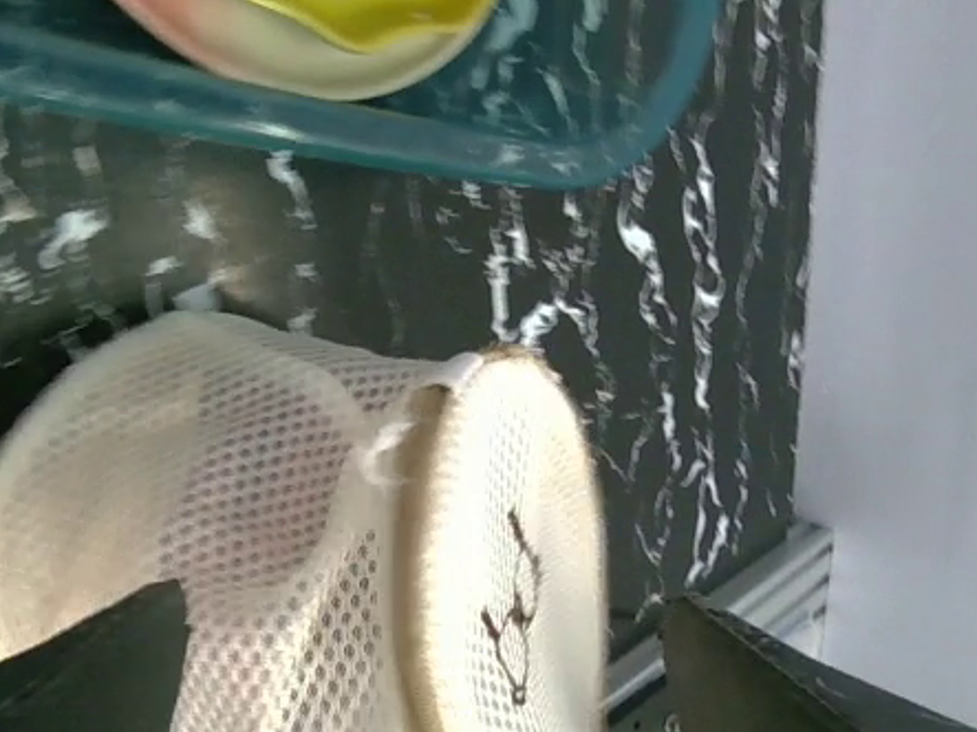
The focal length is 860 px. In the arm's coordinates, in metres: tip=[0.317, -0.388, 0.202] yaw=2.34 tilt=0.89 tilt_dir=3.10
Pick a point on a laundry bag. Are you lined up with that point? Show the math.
Laundry bag: pixel (376, 528)
Where the gripper would land if it went straight down: (157, 470)
Error right in the image ≈ 0.026 m
Error up in the image ≈ -0.005 m
Image right, in the arm's axes = (cos(yaw), sin(yaw)) = (cos(2.34), sin(2.34)) = (-0.696, 0.718)
Image up, in the arm's axes = (-sin(yaw), cos(yaw)) = (-0.718, -0.696)
Move = error right × image right + error up × image up = 0.026 × (-0.696, 0.718) + (-0.005) × (-0.718, -0.696) = (-0.015, 0.022) m
Target = tip + move = (0.317, -0.388) + (-0.015, 0.022) = (0.302, -0.366) m
Distance to move = √((-0.015)² + 0.022²) = 0.027 m
Lined up (within 0.02 m)? 0.027 ≥ 0.02, so no
